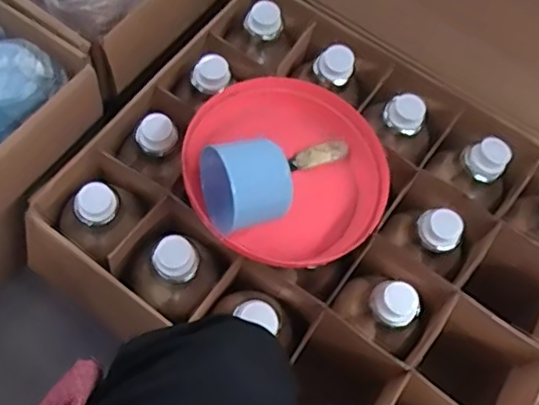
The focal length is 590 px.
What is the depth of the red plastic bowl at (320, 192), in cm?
66.7
